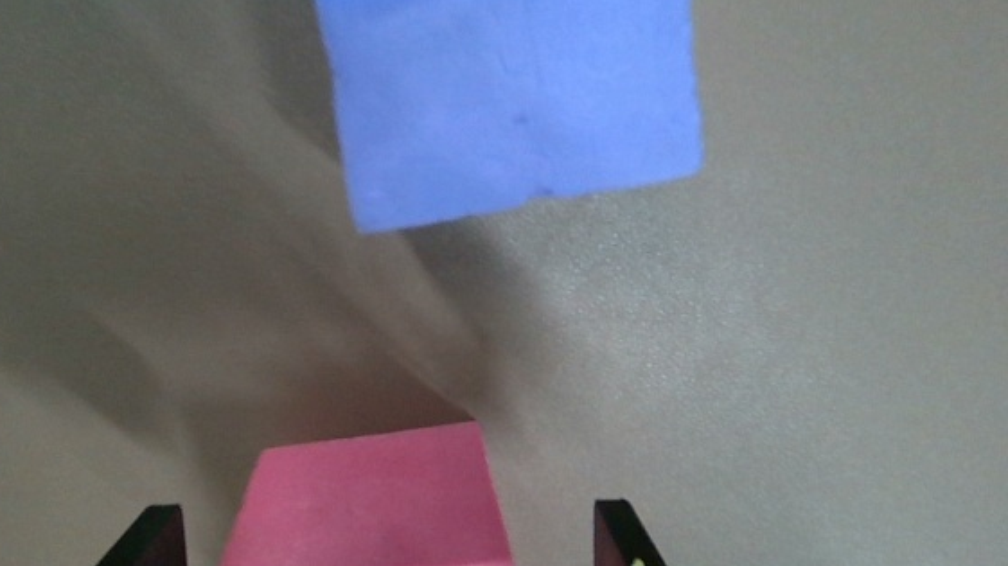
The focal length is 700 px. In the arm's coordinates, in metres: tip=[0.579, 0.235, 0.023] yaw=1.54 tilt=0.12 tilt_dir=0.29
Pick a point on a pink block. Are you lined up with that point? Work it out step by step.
Pink block: pixel (372, 559)
Going straight down, the gripper lands at: (391, 511)
Offset right in the image ≈ -0.003 m
Offset up in the image ≈ 0.006 m, ignoring height (the point only appears below the landing spot because of the viewpoint)
Image right, in the arm's axes = (cos(yaw), sin(yaw)) = (cos(1.54), sin(1.54)) = (0.031, 1.000)
Image up, in the arm's axes = (-sin(yaw), cos(yaw)) = (-1.000, 0.031)
Move = offset right * image right + offset up * image up = -0.003 * (0.031, 1.000) + 0.006 * (-1.000, 0.031) = (-0.006, -0.003) m
New position = tip + move = (0.579, 0.235) + (-0.006, -0.003) = (0.573, 0.232) m
Distance to move = sqrt((-0.006)^2 + (-0.003)^2) = 0.007 m
Lined up (within 0.02 m)? 0.007 < 0.02, so yes
